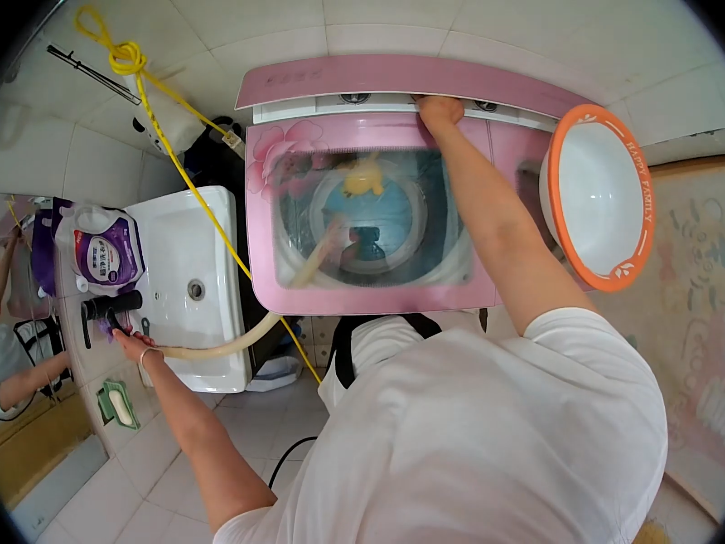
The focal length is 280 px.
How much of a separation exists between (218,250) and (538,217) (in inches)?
26.82

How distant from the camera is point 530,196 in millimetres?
478

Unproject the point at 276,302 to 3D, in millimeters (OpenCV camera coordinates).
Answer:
(-155, 54, 482)

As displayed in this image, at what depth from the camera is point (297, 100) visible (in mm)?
430

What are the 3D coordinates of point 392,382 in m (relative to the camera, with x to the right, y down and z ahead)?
(0.030, 0.109, 0.262)

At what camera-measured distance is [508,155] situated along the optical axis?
17.83 inches

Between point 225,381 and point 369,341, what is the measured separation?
0.396 meters

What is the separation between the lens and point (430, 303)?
500 millimetres

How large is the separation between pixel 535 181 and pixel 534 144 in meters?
0.082

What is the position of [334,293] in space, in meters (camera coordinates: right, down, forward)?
(-0.051, 0.038, 0.509)

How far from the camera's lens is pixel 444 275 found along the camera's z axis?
0.546 meters

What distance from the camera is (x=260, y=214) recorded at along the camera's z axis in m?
0.462

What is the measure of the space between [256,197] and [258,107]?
17.8 cm

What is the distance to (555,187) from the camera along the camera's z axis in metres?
0.346

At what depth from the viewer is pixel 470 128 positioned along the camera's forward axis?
0.456 metres

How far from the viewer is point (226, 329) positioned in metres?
0.568
